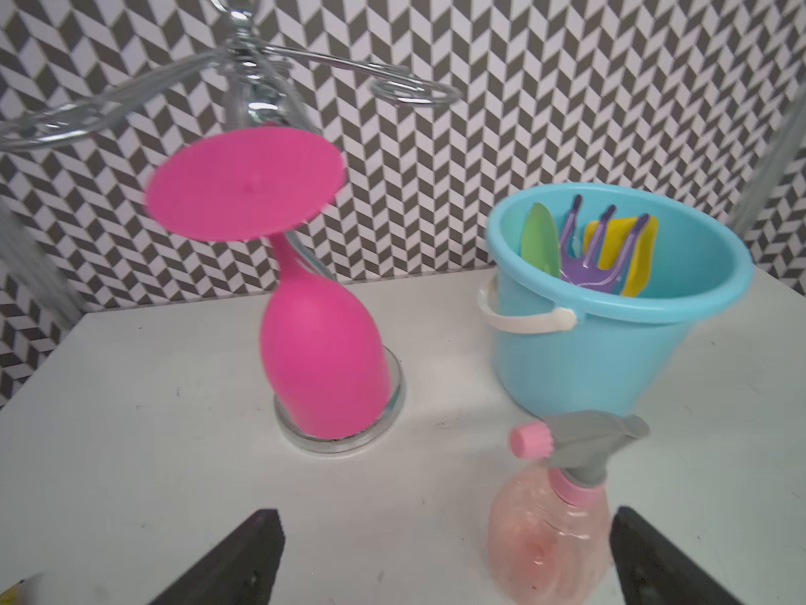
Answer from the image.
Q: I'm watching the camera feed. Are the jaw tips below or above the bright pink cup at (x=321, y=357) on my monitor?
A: below
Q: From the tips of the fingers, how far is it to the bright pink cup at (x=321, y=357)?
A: 125 millimetres
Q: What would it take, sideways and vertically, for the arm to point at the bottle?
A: right: 79 millimetres, then down: 113 millimetres
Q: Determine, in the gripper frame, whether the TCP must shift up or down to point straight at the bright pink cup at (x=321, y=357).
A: down
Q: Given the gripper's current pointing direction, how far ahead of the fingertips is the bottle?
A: 67 millimetres
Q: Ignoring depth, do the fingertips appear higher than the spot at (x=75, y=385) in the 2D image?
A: no
